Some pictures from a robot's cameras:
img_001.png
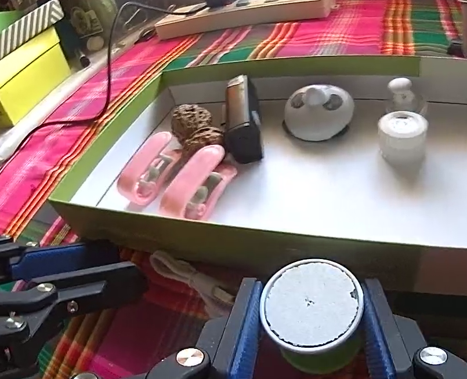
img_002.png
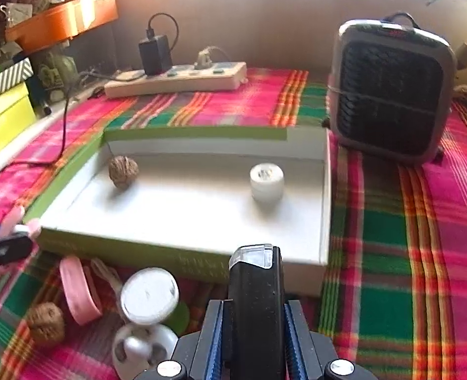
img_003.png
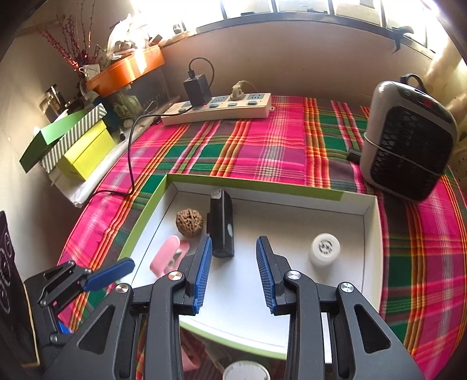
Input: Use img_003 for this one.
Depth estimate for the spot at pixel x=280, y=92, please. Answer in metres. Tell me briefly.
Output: 0.42 m, roughly.
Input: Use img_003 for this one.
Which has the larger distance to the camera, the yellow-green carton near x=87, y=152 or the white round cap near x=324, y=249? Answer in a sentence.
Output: The more distant is the yellow-green carton.
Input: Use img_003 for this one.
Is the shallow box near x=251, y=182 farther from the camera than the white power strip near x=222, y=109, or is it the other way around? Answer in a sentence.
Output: The white power strip is farther.
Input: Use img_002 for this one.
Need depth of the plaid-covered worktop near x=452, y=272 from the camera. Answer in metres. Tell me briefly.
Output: Somewhere near 0.17 m.
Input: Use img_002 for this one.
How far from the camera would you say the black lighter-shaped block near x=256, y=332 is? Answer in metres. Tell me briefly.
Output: Around 0.10 m.
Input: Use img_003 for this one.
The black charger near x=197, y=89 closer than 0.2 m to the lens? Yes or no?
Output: no
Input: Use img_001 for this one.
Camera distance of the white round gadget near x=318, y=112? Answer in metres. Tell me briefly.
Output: About 0.21 m from the camera.
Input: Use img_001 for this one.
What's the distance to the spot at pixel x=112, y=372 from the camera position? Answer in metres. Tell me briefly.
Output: Looks like 0.15 m.
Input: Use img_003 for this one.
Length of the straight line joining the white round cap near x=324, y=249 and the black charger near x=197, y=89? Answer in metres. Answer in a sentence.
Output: I get 0.36 m.
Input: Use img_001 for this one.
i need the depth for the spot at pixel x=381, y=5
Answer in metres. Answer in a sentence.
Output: That's 0.38 m.
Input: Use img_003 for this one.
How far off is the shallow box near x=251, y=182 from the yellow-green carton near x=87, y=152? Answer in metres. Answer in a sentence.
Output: It's about 0.43 m.
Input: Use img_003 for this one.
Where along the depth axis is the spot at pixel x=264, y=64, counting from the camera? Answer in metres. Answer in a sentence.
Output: The camera is 0.37 m from the spot at pixel x=264, y=64.
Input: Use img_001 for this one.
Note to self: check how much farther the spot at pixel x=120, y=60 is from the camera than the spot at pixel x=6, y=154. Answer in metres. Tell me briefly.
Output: Estimated 0.08 m.
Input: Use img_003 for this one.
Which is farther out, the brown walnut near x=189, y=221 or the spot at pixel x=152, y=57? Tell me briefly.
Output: Looks like the spot at pixel x=152, y=57.
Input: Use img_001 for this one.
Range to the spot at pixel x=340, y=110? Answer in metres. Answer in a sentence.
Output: That's 0.20 m.
